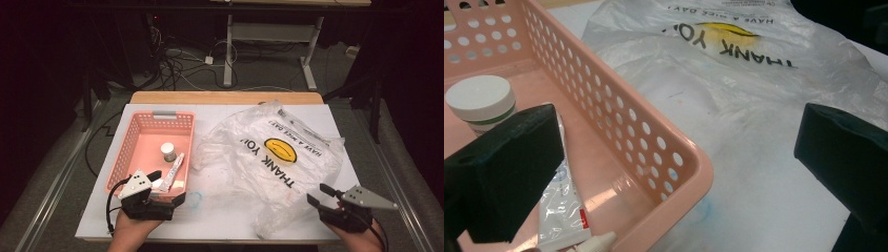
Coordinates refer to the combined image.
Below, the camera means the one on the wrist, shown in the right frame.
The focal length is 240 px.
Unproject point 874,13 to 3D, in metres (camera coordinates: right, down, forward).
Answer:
(0.277, -0.149, 0.311)

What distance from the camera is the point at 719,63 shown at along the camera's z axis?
1.140 ft

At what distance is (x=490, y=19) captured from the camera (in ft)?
0.82

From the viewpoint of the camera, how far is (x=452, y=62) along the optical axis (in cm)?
24.6

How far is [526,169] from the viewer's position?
0.212 ft

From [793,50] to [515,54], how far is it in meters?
0.42

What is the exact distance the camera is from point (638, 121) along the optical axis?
0.521ft

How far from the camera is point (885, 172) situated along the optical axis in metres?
0.06

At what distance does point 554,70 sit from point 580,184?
5.17 inches

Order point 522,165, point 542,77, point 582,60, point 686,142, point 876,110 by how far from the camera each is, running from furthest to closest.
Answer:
point 876,110
point 542,77
point 582,60
point 686,142
point 522,165

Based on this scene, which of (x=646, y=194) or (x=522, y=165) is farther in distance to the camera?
(x=646, y=194)

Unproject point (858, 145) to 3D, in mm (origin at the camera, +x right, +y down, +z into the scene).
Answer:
(51, 5, 62)

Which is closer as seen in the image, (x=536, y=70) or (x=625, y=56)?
(x=536, y=70)

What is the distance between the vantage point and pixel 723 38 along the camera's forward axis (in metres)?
0.40

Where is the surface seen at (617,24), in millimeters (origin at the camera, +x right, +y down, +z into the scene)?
(-79, -166, 387)

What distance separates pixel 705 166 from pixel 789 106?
230 mm

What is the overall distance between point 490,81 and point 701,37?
1.004 feet

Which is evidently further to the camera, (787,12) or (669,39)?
(787,12)

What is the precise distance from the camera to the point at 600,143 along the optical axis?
22.2 centimetres

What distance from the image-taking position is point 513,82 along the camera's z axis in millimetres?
265

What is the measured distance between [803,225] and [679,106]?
0.547 ft

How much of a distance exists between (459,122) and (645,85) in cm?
18.9

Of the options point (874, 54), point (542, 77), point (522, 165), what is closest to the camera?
point (522, 165)
